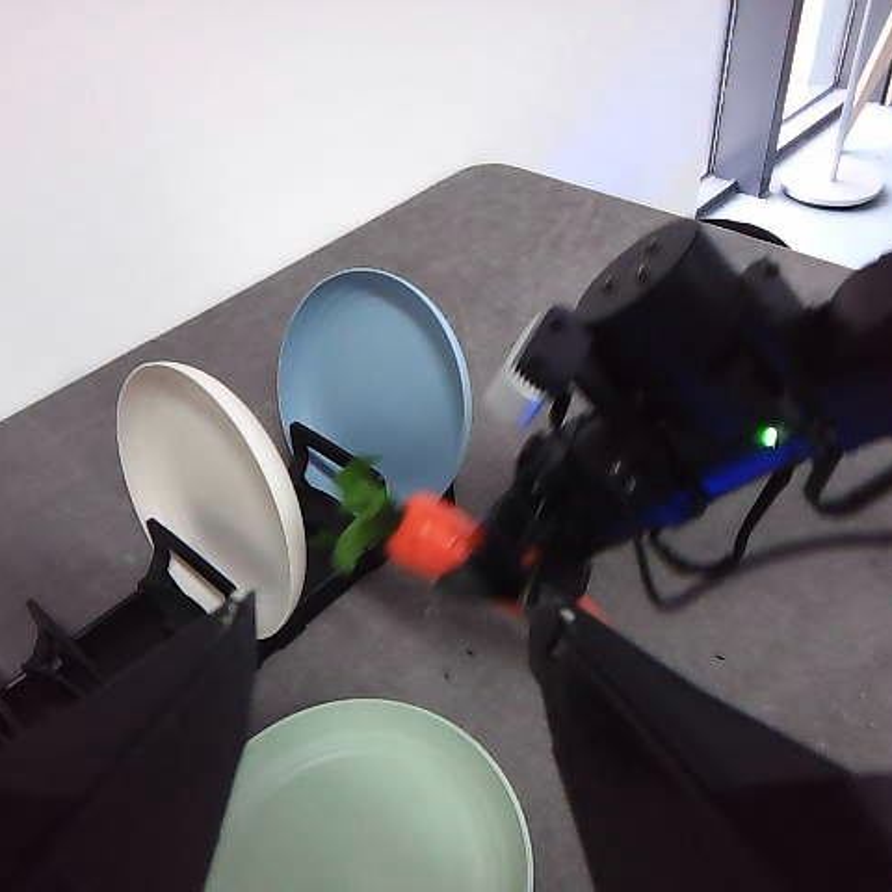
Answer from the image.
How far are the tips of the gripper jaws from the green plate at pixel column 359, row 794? About 42.9 cm.
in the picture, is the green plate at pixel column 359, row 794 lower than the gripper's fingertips Yes.
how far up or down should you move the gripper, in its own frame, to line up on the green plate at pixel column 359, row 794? Down: 30.9 cm.
